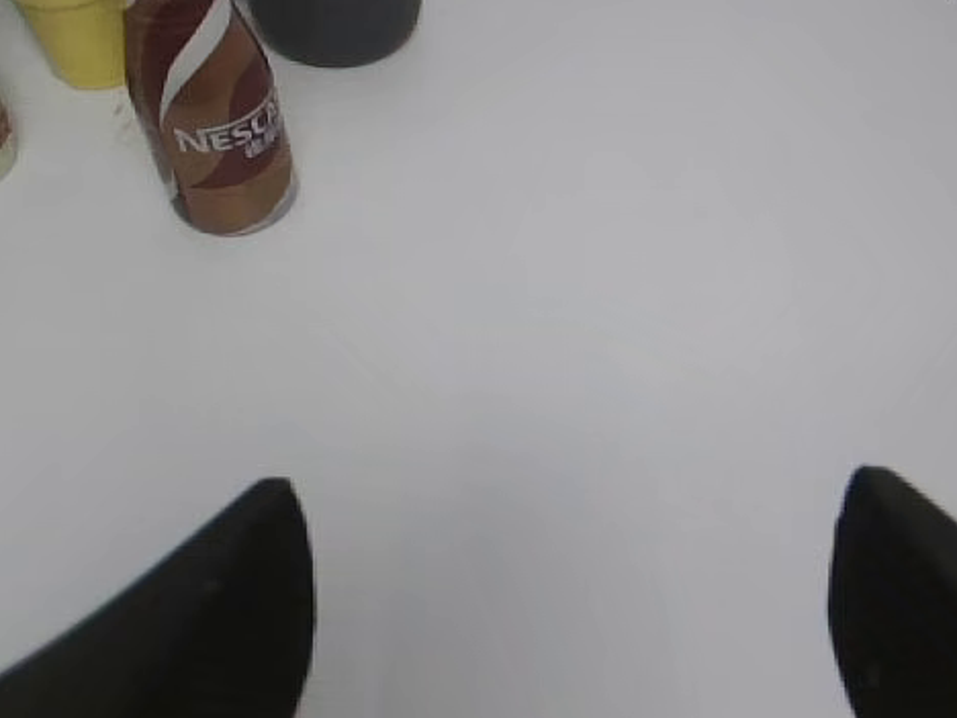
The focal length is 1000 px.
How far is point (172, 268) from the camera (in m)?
0.433
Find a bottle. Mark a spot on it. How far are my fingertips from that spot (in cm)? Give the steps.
Where the fingertips would meet: pixel (579, 553), depth: about 12.1 cm
Bottle: pixel (201, 84), depth: about 39.3 cm
Forward = object depth - fingertip depth = 39.3 - 12.1 = 27.2 cm
Right of the fingertips: about -15.0 cm
Down from the fingertips: about -12.6 cm
Distance = sqrt(forward^2 + right^2 + down^2) = sqrt(27.2^2 + (-15.0)^2 + (-12.6)^2) = 33.5 cm
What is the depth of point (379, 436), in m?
0.389
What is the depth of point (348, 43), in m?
0.506
